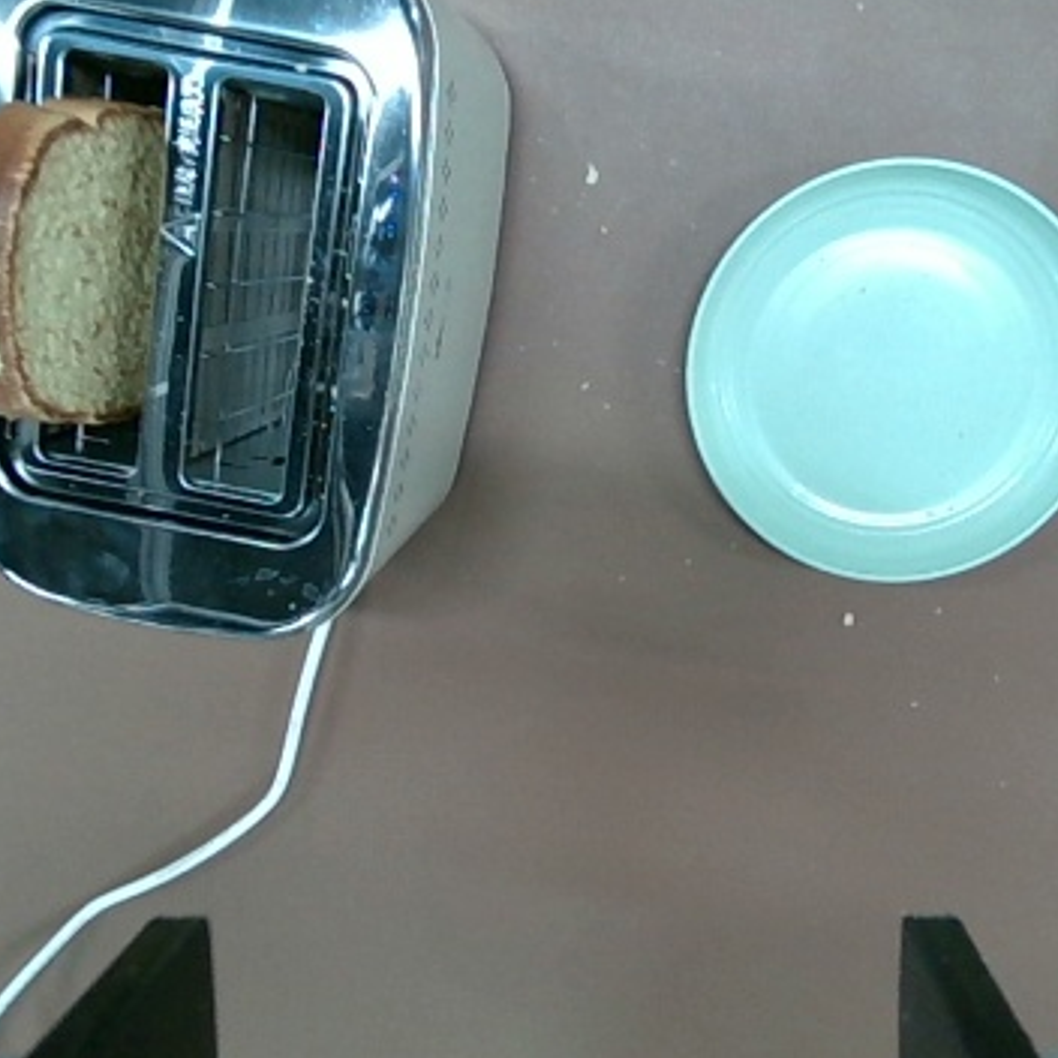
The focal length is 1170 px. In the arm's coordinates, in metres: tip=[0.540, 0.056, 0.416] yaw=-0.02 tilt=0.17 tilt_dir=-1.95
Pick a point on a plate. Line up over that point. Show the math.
Plate: pixel (903, 359)
Spot straight below the gripper: (664, 414)
Offset right in the image ≈ 0.114 m
Offset up in the image ≈ 0.026 m
Image right, in the arm's axes = (cos(yaw), sin(yaw)) = (cos(-0.02), sin(-0.02)) = (1.000, -0.020)
Image up, in the arm's axes = (-sin(yaw), cos(yaw)) = (0.020, 1.000)
Move = offset right × image right + offset up × image up = 0.114 × (1.000, -0.020) + 0.026 × (0.020, 1.000) = (0.115, 0.024) m
Target = tip + move = (0.540, 0.056) + (0.115, 0.024) = (0.655, 0.080) m
Distance to move = √(0.115² + 0.024²) = 0.117 m
Lined up before the move (within 0.02 m)? 0.117 ≥ 0.02, so no
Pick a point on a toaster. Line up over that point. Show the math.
Toaster: pixel (335, 103)
Spot straight below the gripper: (664, 414)
Offset right in the image ≈ -0.098 m
Offset up in the image ≈ 0.134 m
Image right, in the arm's axes = (cos(yaw), sin(yaw)) = (cos(-0.02), sin(-0.02)) = (1.000, -0.020)
Image up, in the arm's axes = (-sin(yaw), cos(yaw)) = (0.020, 1.000)
Move = offset right × image right + offset up × image up = -0.098 × (1.000, -0.020) + 0.134 × (0.020, 1.000) = (-0.095, 0.136) m
Target = tip + move = (0.540, 0.056) + (-0.095, 0.136) = (0.445, 0.192) m
Distance to move = √((-0.095)² + 0.136²) = 0.166 m
Lined up before the move (within 0.02 m)? 0.166 ≥ 0.02, so no
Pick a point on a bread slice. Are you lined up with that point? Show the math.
Bread slice: pixel (61, 208)
Spot straight below the gripper: (664, 414)
Offset right in the image ≈ -0.178 m
Offset up in the image ≈ 0.103 m
Image right, in the arm's axes = (cos(yaw), sin(yaw)) = (cos(-0.02), sin(-0.02)) = (1.000, -0.020)
Image up, in the arm's axes = (-sin(yaw), cos(yaw)) = (0.020, 1.000)
Move = offset right × image right + offset up × image up = -0.178 × (1.000, -0.020) + 0.103 × (0.020, 1.000) = (-0.176, 0.107) m
Target = tip + move = (0.540, 0.056) + (-0.176, 0.107) = (0.364, 0.163) m
Distance to move = √((-0.176)² + 0.107²) = 0.206 m
Lined up (within 0.02 m)? 0.206 ≥ 0.02, so no
